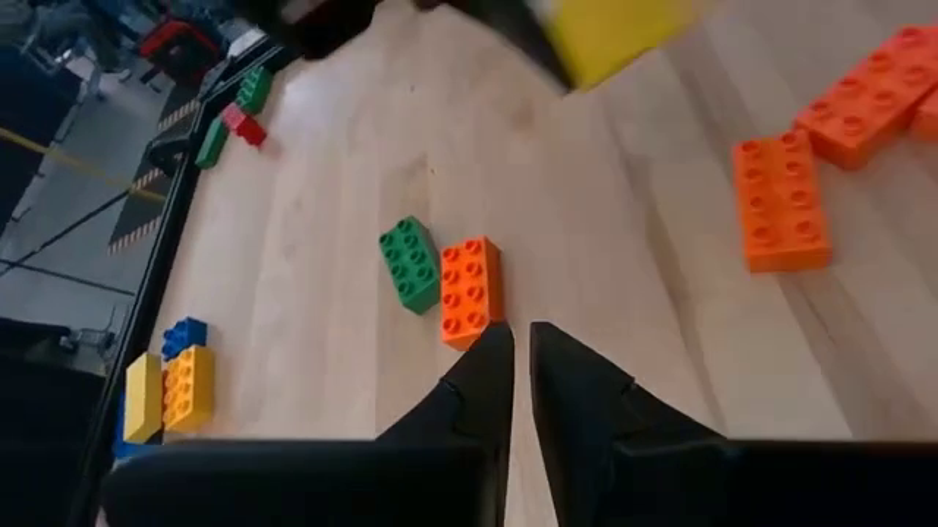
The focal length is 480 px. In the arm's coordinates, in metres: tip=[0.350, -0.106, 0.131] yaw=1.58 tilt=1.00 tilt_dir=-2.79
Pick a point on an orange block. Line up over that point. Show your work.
Orange block: at (469, 287)
Spot straight below the gripper: (638, 456)
Offset right in the picture ≈ -0.074 m
Offset up in the picture ≈ 0.096 m
Picture right, in the arm's axes = (cos(yaw), sin(yaw)) = (cos(1.58), sin(1.58)) = (-0.009, 1.000)
Picture up, in the arm's axes = (-sin(yaw), cos(yaw)) = (-1.000, -0.009)
Move = offset right × picture right + offset up × picture up = -0.074 × (-0.009, 1.000) + 0.096 × (-1.000, -0.009) = (-0.095, -0.075) m
New position = tip + move = (0.350, -0.106) + (-0.095, -0.075) = (0.255, -0.181) m
Distance to move = √((-0.095)² + (-0.075)²) = 0.121 m
Lined up before the move (within 0.02 m)? 0.121 ≥ 0.02, so no
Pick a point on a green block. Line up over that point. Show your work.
Green block: at (412, 264)
Spot straight below the gripper: (638, 456)
Offset right in the picture ≈ -0.120 m
Offset up in the picture ≈ 0.128 m
Picture right, in the arm's axes = (cos(yaw), sin(yaw)) = (cos(1.58), sin(1.58)) = (-0.009, 1.000)
Picture up, in the arm's axes = (-sin(yaw), cos(yaw)) = (-1.000, -0.009)
Move = offset right × picture right + offset up × picture up = -0.120 × (-0.009, 1.000) + 0.128 × (-1.000, -0.009) = (-0.127, -0.121) m
New position = tip + move = (0.350, -0.106) + (-0.127, -0.121) = (0.223, -0.227) m
Distance to move = √((-0.127)² + (-0.121)²) = 0.175 m
Lined up before the move (within 0.02 m)? 0.175 ≥ 0.02, so no
